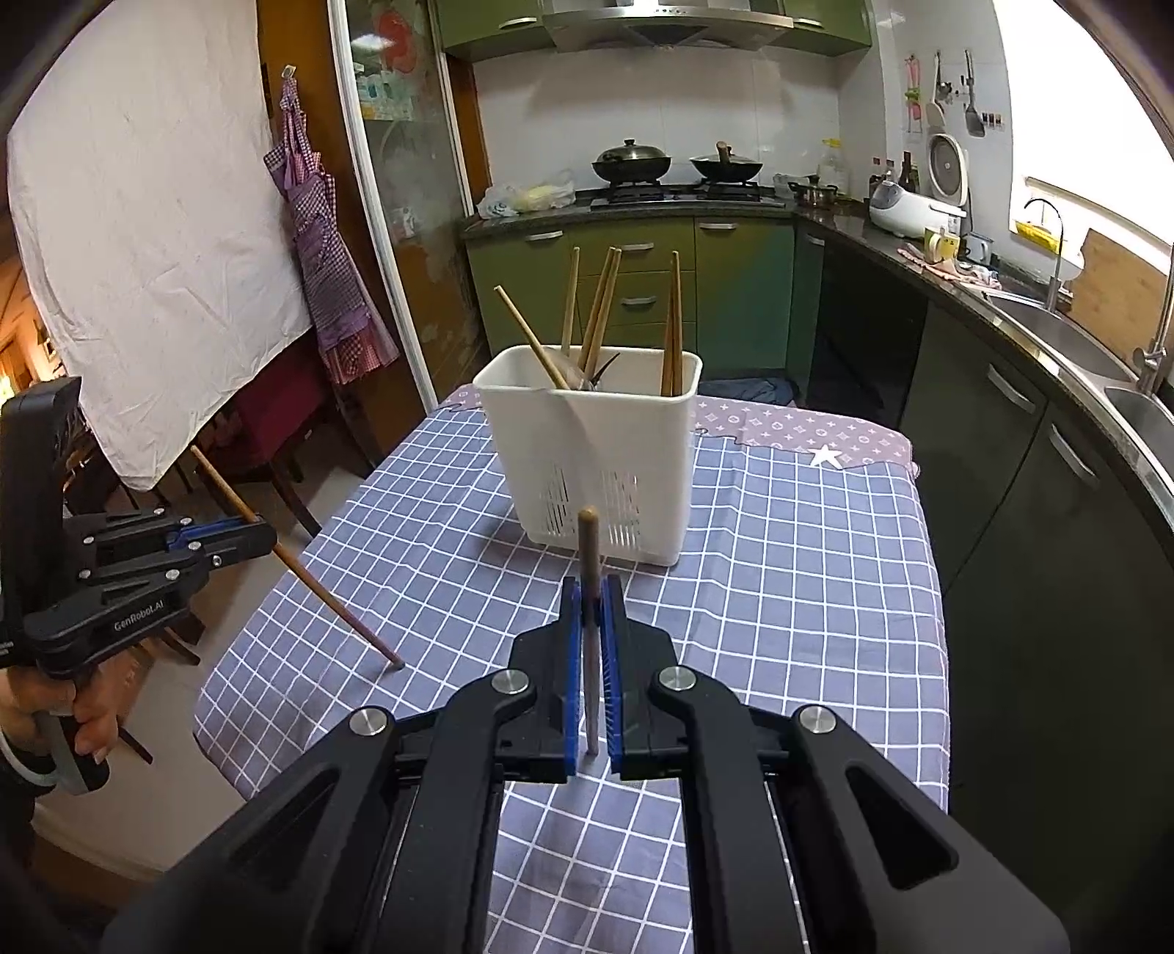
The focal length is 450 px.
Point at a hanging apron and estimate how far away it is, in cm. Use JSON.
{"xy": [323, 279], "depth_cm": 103.8}
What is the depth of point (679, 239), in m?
1.483
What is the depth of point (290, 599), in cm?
36.7
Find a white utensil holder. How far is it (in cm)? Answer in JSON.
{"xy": [594, 456], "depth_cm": 29.4}
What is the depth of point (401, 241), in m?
1.155
